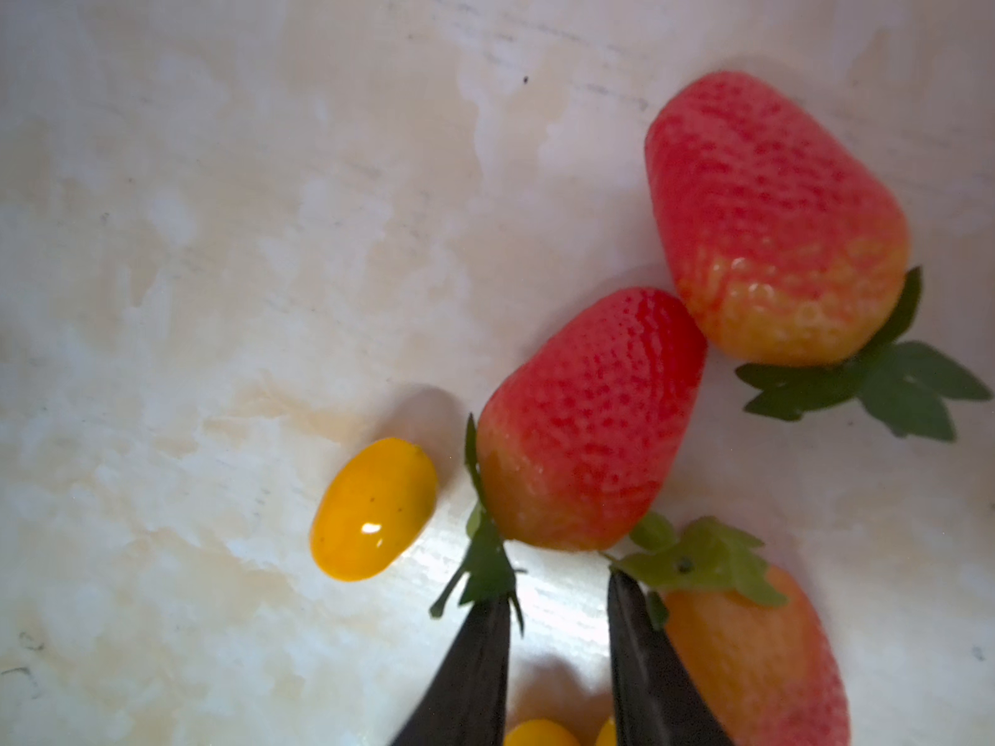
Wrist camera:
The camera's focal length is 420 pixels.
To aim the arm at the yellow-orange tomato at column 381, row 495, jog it 43 mm left and 18 mm up.
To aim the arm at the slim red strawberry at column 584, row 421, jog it 4 mm right and 40 mm up.
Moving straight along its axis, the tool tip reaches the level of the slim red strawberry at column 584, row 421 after 8 mm.
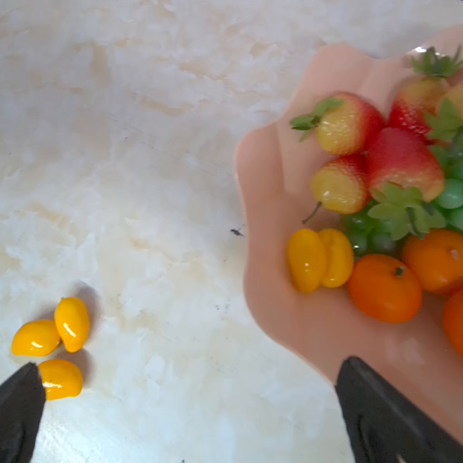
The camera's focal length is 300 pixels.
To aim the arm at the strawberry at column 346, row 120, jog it 106 mm right and 43 mm up.
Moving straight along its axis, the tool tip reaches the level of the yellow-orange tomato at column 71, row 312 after 118 mm.
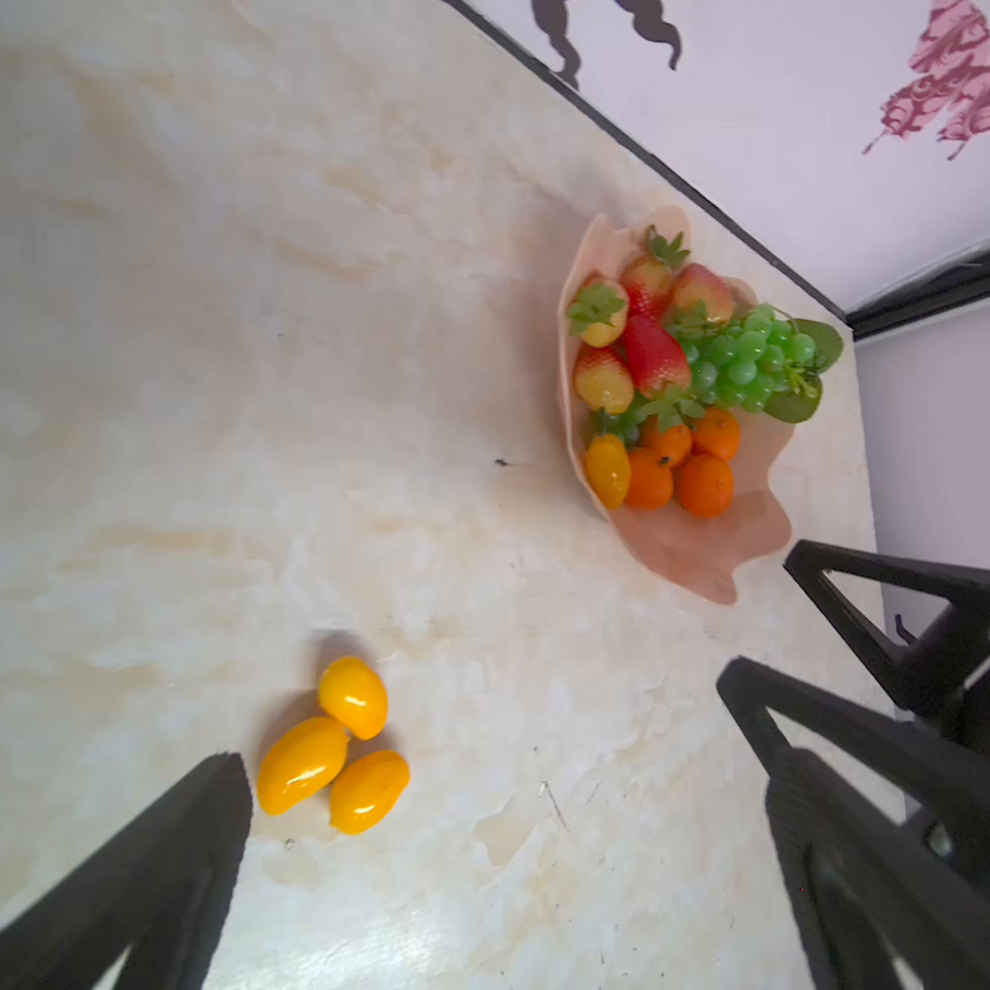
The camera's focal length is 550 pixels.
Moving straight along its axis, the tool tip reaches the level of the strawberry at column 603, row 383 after 271 mm.
